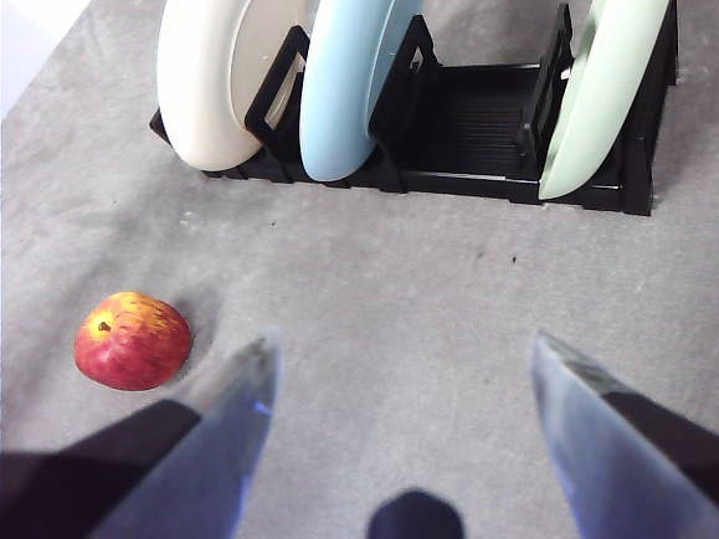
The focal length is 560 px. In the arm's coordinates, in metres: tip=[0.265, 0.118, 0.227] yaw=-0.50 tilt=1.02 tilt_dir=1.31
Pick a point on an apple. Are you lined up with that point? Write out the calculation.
Apple: at (132, 339)
Spot straight below the gripper: (544, 506)
Gap right in the image ≈ -0.264 m
Gap up in the image ≈ 0.110 m
Image right, in the arm's axes = (cos(yaw), sin(yaw)) = (cos(-0.50), sin(-0.50)) = (0.878, -0.479)
Image up, in the arm's axes = (-sin(yaw), cos(yaw)) = (0.479, 0.878)
Move = gap right · image right + gap up · image up = -0.264 · (0.878, -0.479) + 0.110 · (0.479, 0.878) = (-0.179, 0.223) m
Goal = tip + move = (0.265, 0.118) + (-0.179, 0.223) = (0.086, 0.341) m
Distance to move = √((-0.179)² + 0.223²) = 0.286 m
Lined up (within 0.02 m)? 0.286 ≥ 0.02, so no
